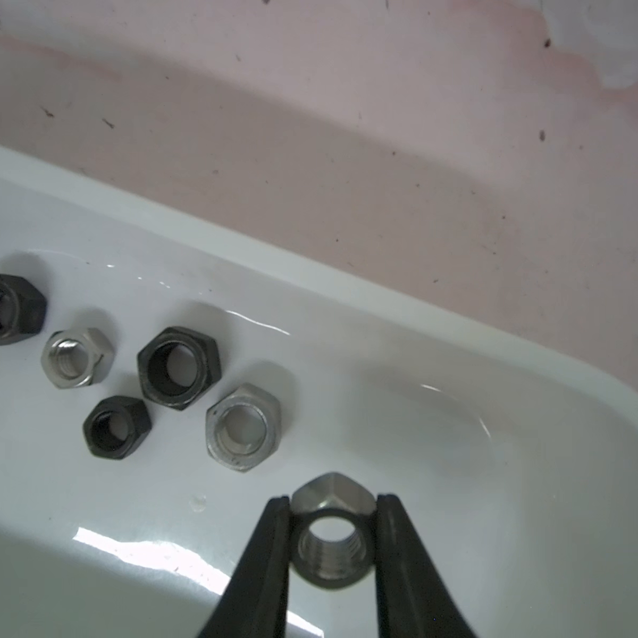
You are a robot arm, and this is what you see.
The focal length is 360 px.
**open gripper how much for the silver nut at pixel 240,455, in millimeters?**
24 millimeters

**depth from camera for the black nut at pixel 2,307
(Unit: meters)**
0.125 meters

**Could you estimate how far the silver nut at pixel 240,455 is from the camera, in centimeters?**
12.0 centimeters

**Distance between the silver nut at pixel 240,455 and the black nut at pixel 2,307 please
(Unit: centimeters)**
9.6 centimeters

